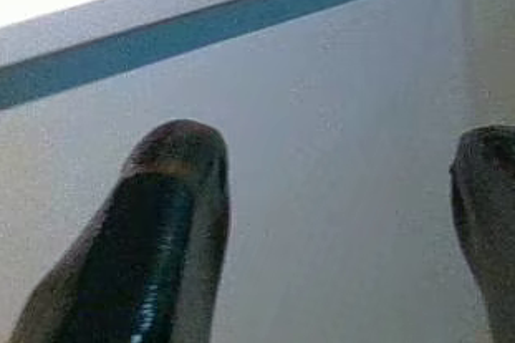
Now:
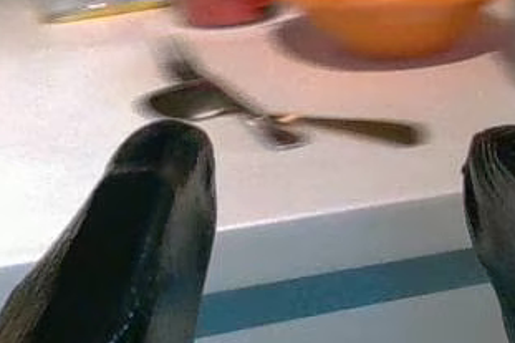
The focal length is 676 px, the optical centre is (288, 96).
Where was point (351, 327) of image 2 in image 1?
[226, 47]
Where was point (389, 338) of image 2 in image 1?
[250, 53]
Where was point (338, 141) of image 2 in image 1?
out of view
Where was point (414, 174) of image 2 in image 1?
out of view
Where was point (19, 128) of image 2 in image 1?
out of view
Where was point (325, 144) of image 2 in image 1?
out of view
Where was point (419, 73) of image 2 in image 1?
out of view
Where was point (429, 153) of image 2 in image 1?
out of view
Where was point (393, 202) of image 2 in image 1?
out of view
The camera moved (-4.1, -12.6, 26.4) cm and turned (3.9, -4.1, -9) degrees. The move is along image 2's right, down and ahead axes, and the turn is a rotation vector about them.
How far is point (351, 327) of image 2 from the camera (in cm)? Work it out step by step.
Match in image 1: (226, 47)
Lens distortion: small
Corrected for the turn = (226, 47) rotated by (-3.9, 4.1, 9) degrees = (279, 88)
Disparity in y = 88 - 327 = -239 px
Pixels from centre = 88 - 96 = -8 px
Depth = (focal length * move down - pixels from centre * move ahead) / disparity = (676 * (-12.6) - (-8) * 26.4) / (-239) = (-8517.6 - (-211.2)) / (-239) = -8306.4 / (-239) = 34.8 cm
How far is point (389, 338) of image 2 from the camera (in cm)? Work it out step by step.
Match in image 1: (250, 53)
Lens distortion: small
Corrected for the turn = (250, 53) rotated by (-3.9, 4.1, 9) degrees = (302, 97)
Disparity in y = 97 - 338 = -241 px
Pixels from centre = 97 - 96 = 1 px
Depth = (focal length * move down - pixels from centre * move ahead) / disparity = (676 * (-12.6) - 1 * 26.4) / (-241) = (-8517.6 - 26.4) / (-241) = -8544 / (-241) = 35.5 cm
